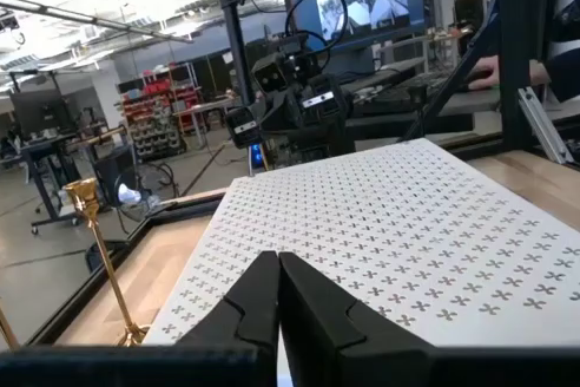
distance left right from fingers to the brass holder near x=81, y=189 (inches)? left by 6.6 in
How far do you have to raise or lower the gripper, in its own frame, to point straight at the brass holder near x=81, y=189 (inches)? down by 2.4 in
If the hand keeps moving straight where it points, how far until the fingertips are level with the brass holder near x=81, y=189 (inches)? 10.0 in
